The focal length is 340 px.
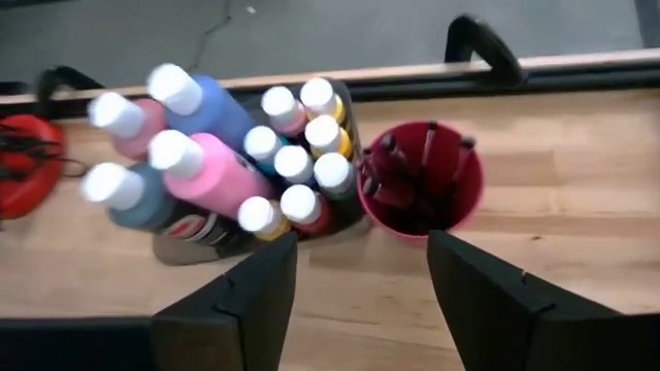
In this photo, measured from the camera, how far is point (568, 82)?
31.6 centimetres

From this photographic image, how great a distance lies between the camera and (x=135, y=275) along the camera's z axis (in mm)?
380

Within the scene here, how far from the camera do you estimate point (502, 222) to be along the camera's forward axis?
0.31 m

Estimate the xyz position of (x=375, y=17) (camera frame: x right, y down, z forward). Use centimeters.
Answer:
(17.0, -73.5, 145.0)

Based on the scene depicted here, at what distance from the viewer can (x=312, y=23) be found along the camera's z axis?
1517 mm

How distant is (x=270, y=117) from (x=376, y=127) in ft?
0.42

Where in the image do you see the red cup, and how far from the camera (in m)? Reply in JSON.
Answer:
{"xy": [426, 187], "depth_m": 0.258}

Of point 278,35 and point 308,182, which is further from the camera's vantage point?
point 278,35

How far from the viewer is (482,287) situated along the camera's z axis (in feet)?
0.24

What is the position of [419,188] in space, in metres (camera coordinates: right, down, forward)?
(0.064, 0.002, 0.258)

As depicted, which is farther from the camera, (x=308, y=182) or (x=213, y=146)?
(x=308, y=182)

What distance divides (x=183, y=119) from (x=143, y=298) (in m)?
0.24

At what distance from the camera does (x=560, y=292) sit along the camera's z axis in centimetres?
6.5

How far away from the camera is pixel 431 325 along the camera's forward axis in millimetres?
296

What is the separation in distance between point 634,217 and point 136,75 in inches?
77.96

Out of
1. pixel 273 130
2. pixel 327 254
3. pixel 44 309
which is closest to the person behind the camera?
pixel 273 130

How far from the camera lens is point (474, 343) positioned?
3.07 inches

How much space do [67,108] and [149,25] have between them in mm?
1623
